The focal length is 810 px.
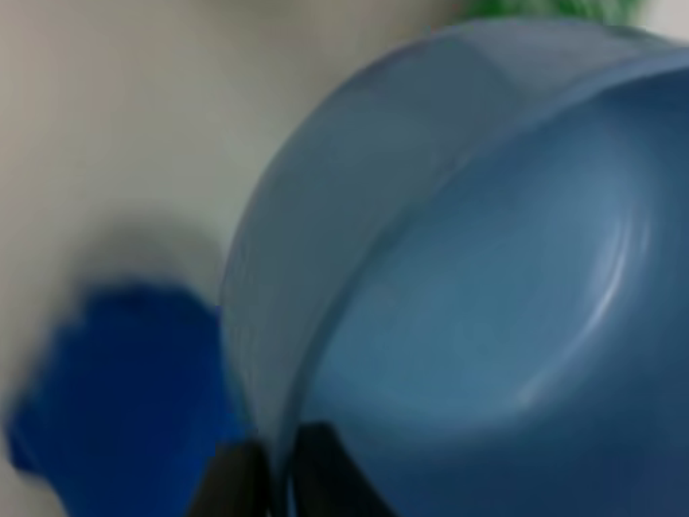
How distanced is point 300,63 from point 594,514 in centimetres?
19.4

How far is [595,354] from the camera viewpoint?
182 millimetres

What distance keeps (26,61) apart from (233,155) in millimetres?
77

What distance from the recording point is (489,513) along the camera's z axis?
17.2 centimetres

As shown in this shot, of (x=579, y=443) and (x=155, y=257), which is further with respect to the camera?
(x=155, y=257)

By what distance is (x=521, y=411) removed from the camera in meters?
0.185

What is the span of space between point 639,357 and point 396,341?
53 millimetres

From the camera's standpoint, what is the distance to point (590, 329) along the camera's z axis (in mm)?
182

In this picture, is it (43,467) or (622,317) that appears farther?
(43,467)

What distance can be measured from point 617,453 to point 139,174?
0.193 m

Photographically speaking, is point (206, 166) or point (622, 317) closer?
point (622, 317)

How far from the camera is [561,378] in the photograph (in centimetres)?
18.4

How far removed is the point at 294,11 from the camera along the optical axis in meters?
0.299

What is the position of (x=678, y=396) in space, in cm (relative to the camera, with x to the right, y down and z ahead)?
(7.0, 2.9, 17.1)

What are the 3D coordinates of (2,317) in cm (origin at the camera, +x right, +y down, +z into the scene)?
(-12.2, 2.1, 29.2)

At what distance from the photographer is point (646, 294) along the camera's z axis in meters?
0.176

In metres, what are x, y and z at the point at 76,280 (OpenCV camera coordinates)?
(-0.097, 0.008, 0.294)

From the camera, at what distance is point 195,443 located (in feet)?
0.994

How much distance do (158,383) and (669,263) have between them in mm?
192

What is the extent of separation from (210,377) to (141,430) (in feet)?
0.102

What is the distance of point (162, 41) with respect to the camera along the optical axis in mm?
292
